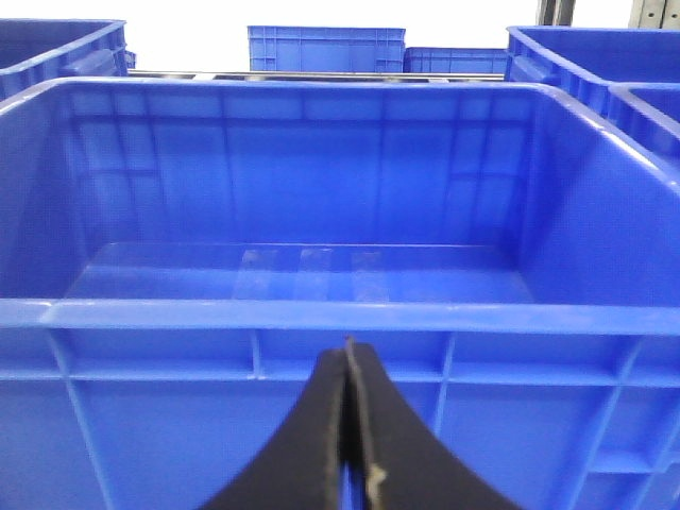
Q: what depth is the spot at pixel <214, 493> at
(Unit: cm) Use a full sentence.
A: In camera coordinates, the spot at pixel <214, 493> has a depth of 23.3 cm.
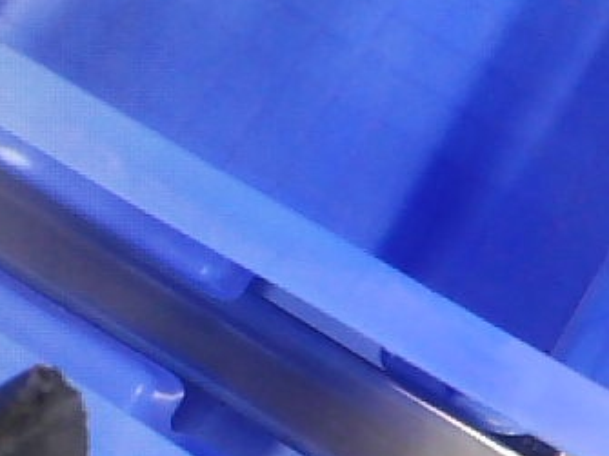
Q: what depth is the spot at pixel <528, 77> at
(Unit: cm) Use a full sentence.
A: In camera coordinates, the spot at pixel <528, 77> has a depth of 35.2 cm.
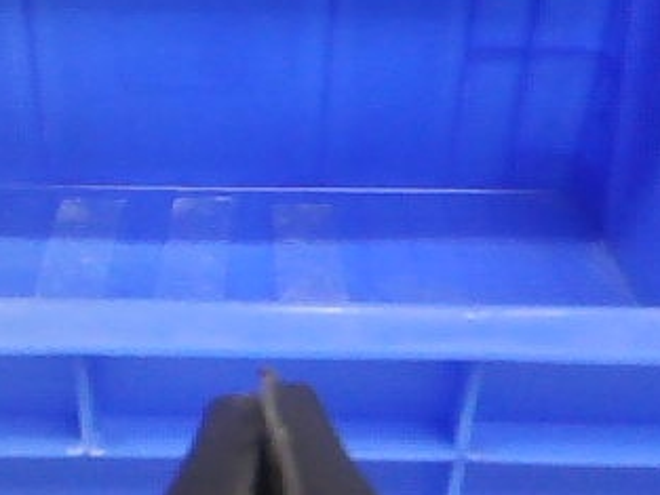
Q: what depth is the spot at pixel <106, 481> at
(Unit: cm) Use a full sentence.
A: In camera coordinates, the spot at pixel <106, 481> has a depth of 20.0 cm.
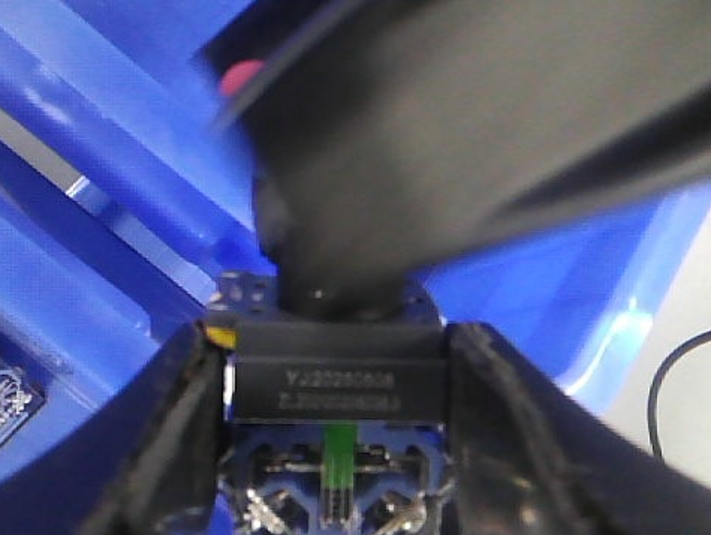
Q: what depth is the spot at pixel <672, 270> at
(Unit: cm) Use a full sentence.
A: In camera coordinates, the spot at pixel <672, 270> has a depth of 22.6 cm.
